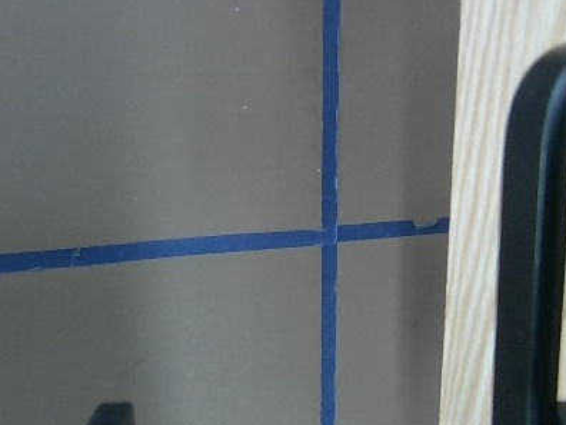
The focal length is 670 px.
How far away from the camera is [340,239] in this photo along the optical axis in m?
0.39

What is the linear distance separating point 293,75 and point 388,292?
141 millimetres

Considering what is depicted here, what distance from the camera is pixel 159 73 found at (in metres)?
0.34

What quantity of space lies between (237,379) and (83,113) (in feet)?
0.56

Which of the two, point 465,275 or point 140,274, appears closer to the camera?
point 465,275

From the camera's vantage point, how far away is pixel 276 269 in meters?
0.38

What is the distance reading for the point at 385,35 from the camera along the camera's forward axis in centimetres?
37.3

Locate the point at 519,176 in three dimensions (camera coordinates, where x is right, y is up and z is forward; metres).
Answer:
(0.046, 0.007, 0.130)

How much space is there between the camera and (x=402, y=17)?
374 mm

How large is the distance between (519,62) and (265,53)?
0.19m

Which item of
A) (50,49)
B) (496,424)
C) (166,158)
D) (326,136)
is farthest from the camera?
(326,136)

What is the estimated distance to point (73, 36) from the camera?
327 millimetres

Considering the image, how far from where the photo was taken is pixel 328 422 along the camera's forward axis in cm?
40.7

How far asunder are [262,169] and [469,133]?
0.17 metres

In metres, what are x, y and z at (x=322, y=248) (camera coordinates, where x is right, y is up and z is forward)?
(0.023, -0.021, 0.385)

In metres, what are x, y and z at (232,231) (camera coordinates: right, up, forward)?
(-0.028, -0.010, 0.368)

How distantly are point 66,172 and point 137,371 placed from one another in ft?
0.38

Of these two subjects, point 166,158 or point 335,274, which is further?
point 335,274

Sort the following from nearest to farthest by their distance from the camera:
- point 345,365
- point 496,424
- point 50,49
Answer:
point 496,424, point 50,49, point 345,365

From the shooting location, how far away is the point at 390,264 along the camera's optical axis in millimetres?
400

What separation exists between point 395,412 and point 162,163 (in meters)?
0.21

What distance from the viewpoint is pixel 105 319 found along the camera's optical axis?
35.6 cm

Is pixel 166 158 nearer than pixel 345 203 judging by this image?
Yes
